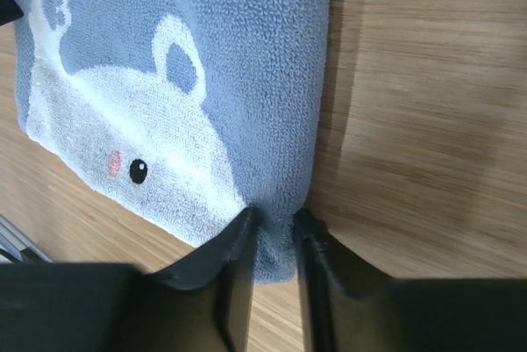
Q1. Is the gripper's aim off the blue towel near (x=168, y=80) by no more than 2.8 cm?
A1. No

